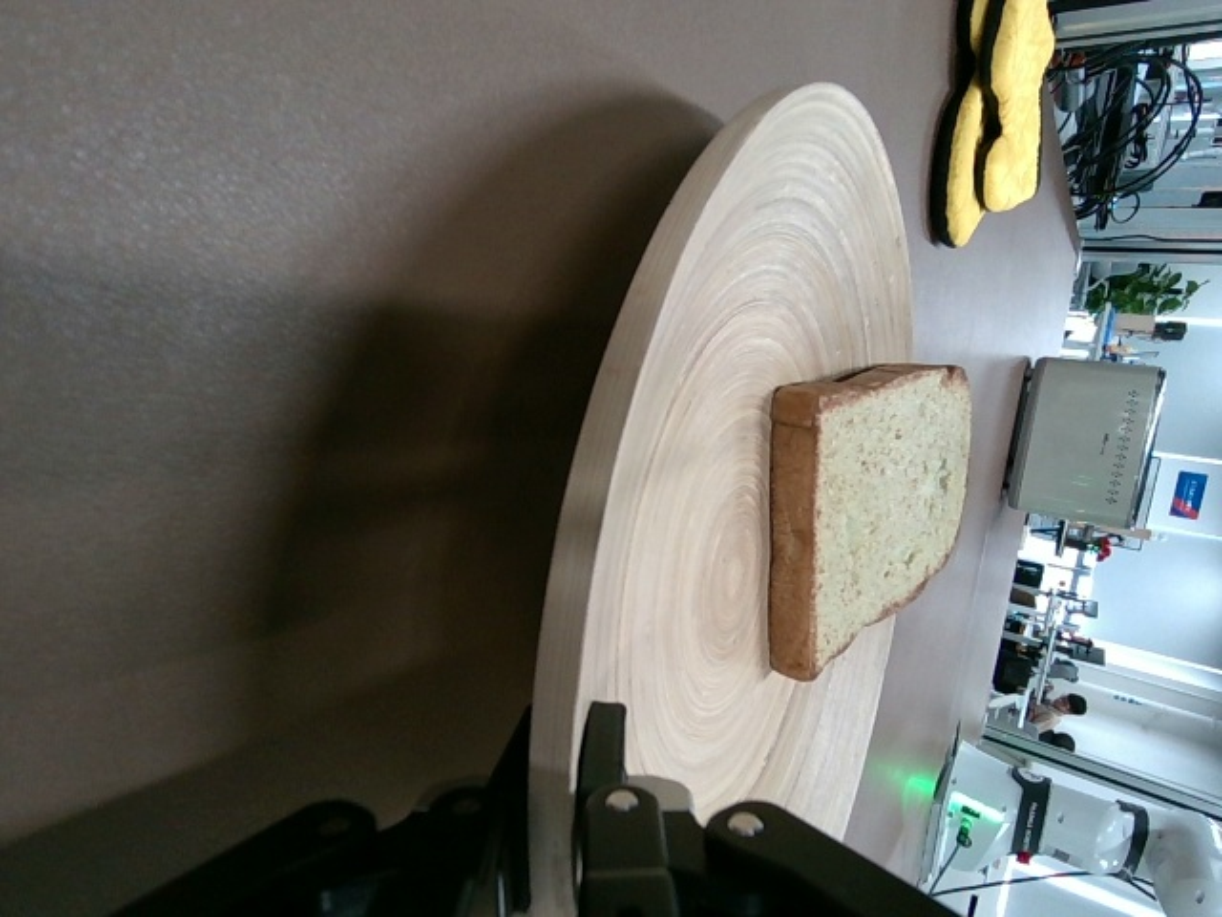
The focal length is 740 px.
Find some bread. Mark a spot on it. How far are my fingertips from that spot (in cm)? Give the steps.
Where the fingertips would meet: at (570, 746), depth ≈ 16.4 cm
Bread: at (867, 486), depth ≈ 29.1 cm
Ahead = object depth - fingertip depth = 29.1 - 16.4 = 12.7 cm
Right of the fingertips ≈ 10.9 cm
Down from the fingertips ≈ -5.5 cm
Total distance = sqrt(ahead^2 + right^2 + down^2) = sqrt(12.7^2 + 10.9^2 + (-5.5)^2) = 17.6 cm
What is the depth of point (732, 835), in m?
0.106
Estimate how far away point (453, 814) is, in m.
0.116
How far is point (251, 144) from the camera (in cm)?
11.4
